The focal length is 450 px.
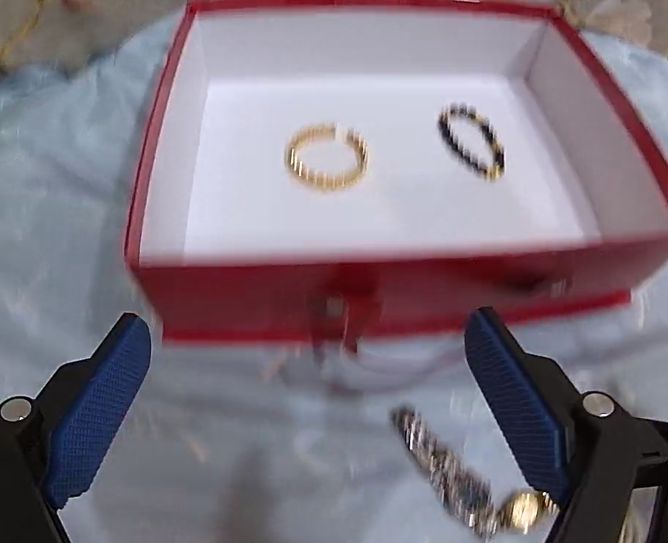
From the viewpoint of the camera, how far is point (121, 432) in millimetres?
220

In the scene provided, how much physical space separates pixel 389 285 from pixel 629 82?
426mm

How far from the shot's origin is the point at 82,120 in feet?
1.089

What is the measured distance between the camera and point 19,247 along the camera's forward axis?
0.921 ft

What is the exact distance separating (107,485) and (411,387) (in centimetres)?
17.5

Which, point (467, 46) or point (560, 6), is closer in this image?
point (467, 46)

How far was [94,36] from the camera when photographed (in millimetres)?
367

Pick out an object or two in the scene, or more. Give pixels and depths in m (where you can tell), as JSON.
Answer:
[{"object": "black beaded bracelet", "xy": [472, 141]}, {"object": "gold bangle", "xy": [327, 158]}, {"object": "wristwatch", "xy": [459, 477], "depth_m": 0.219}, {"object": "red box", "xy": [401, 292], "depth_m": 0.224}]

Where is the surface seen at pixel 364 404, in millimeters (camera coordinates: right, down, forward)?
(17, 74, 245)

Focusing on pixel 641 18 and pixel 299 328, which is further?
pixel 641 18

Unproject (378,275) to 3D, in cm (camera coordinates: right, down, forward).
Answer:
(2.0, 0.2, 20.4)

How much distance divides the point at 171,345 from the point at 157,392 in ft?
0.103

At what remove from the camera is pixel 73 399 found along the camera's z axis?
7.4cm

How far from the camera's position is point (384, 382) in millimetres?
253

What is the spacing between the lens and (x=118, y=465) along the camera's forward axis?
0.686 feet

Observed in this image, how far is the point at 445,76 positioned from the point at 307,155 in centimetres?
16.6

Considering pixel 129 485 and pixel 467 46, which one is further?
pixel 467 46

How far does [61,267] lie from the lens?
278mm
